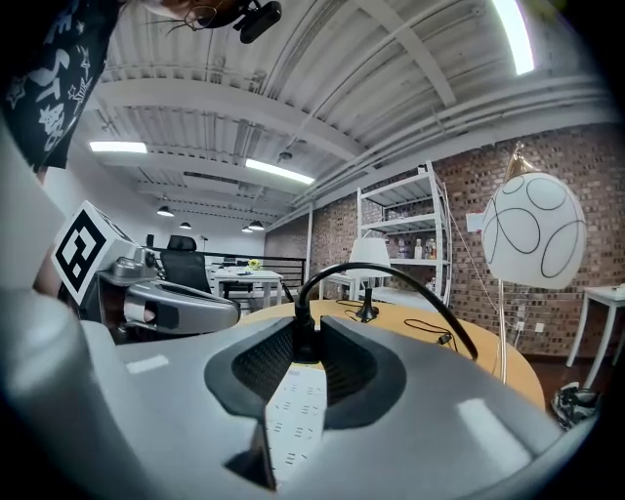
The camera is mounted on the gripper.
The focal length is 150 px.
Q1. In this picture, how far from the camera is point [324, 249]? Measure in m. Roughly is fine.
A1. 3.0 m from the camera.

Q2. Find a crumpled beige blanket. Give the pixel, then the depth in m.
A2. I can't see the crumpled beige blanket here.

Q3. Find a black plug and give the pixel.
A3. [304, 341]

